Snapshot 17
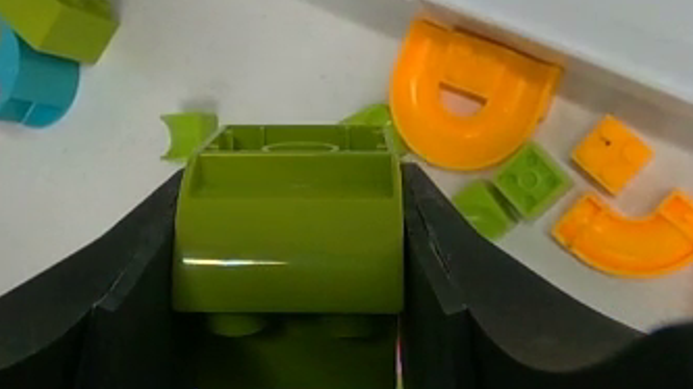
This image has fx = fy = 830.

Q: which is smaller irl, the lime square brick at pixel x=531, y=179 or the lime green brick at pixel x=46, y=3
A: The lime square brick.
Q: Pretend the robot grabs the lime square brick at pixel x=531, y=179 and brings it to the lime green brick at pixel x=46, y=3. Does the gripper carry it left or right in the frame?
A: Left.
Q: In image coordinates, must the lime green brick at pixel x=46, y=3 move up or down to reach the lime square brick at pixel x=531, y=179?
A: Down.
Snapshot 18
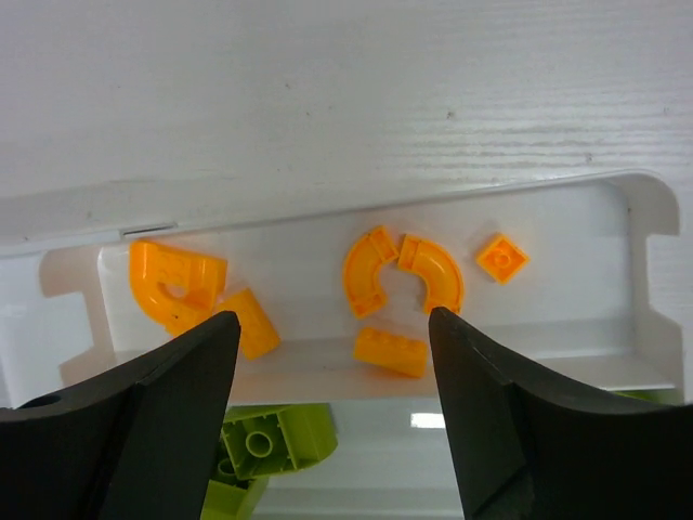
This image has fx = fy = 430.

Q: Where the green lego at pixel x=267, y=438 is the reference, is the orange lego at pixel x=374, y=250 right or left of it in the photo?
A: Right.
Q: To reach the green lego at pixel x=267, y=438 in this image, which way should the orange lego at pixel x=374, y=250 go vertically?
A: Down.
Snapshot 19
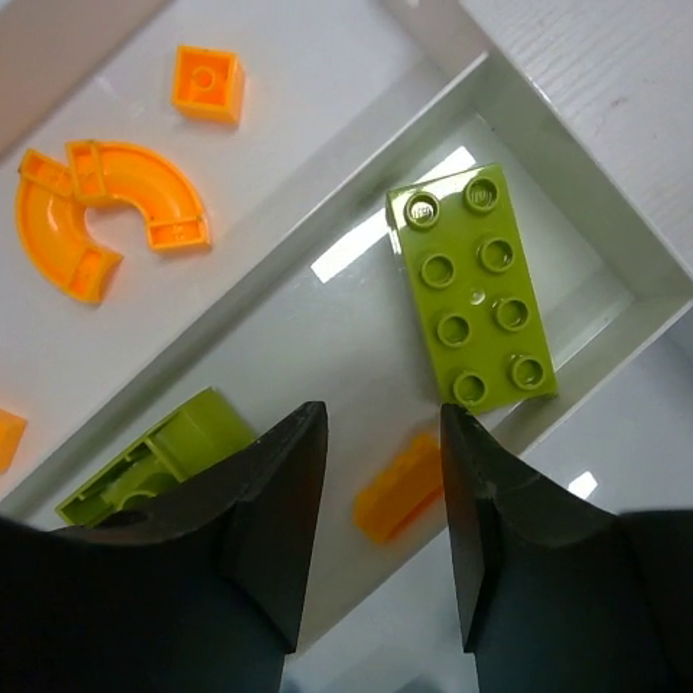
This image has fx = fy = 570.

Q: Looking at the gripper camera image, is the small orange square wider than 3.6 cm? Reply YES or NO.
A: NO.
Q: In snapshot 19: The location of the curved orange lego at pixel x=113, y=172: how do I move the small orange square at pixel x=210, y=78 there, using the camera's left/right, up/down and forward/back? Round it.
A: Left: 3 cm / down: 3 cm / forward: 0 cm.
